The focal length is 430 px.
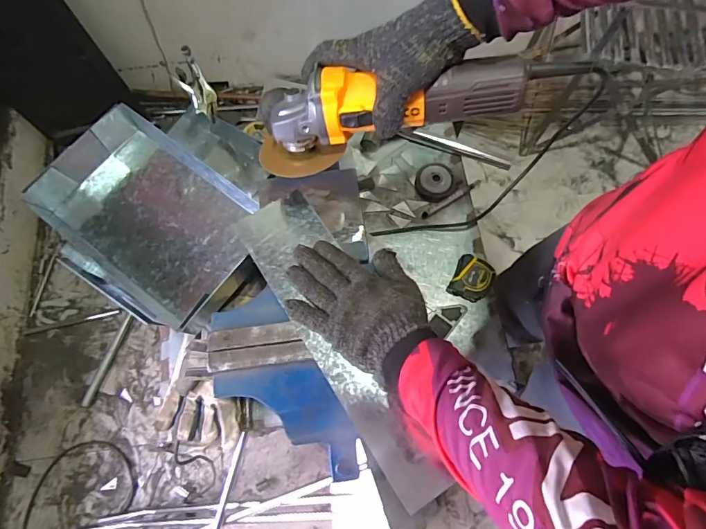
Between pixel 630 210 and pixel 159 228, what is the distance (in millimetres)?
690

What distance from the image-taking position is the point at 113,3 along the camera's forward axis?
1190mm

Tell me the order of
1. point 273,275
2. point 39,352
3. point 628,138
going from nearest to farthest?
1. point 273,275
2. point 39,352
3. point 628,138

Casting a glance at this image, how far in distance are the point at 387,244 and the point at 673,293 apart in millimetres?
569

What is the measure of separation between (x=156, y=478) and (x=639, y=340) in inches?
49.63

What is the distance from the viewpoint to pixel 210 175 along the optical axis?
2.415ft

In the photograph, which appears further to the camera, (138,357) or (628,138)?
(628,138)

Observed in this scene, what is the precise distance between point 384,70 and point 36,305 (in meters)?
1.381

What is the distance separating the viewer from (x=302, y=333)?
0.497m

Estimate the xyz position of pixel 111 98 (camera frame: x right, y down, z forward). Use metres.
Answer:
(-0.787, -0.540, 1.388)

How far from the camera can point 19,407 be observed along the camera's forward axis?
1.198 meters

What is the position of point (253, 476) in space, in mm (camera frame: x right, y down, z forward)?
(-272, 583, 1171)

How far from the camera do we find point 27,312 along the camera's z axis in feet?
4.210

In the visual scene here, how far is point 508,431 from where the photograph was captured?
0.291m

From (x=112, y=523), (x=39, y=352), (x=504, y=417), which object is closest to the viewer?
(x=504, y=417)

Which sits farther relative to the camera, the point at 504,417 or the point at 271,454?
the point at 271,454

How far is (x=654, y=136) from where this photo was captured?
4.805ft

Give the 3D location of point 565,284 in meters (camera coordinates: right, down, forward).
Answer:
(0.216, 0.020, 0.432)

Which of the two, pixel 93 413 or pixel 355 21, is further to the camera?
pixel 355 21

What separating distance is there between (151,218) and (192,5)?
32.74 inches

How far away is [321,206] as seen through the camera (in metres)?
0.629

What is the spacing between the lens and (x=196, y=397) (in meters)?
0.699

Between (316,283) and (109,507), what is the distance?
3.520 feet
